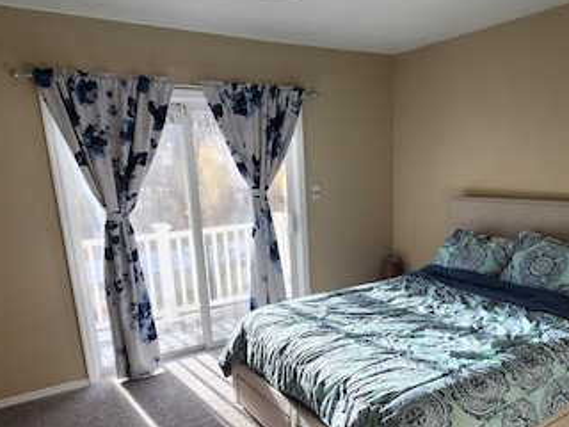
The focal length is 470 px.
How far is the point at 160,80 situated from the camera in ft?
11.1

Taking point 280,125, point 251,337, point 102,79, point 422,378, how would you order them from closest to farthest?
1. point 422,378
2. point 251,337
3. point 102,79
4. point 280,125

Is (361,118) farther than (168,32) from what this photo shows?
Yes

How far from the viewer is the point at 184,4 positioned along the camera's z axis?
303 centimetres

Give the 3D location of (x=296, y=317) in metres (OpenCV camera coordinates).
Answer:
(0.08, 0.62, 2.68)

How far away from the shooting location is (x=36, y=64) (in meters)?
3.12

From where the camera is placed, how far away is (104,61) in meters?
3.29

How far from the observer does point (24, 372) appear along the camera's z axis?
314 cm

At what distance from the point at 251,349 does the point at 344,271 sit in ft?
6.29

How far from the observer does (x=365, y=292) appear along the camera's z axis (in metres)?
3.18

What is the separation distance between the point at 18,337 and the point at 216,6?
7.89ft

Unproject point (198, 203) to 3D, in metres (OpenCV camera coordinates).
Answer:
(-0.63, -0.04, 3.70)

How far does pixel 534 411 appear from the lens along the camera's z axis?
1.90 metres

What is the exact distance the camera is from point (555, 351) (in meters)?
2.06

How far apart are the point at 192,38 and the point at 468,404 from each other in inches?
118

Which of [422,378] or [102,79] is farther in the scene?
[102,79]

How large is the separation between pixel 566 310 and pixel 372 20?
2276 millimetres

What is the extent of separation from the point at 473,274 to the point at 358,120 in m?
1.85

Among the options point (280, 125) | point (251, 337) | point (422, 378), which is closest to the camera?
point (422, 378)

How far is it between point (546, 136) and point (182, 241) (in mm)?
2845

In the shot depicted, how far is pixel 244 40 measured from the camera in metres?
3.75

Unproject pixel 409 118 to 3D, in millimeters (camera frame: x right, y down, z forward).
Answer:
(1168, -834, 4327)

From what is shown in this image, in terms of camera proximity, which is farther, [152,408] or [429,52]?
[429,52]
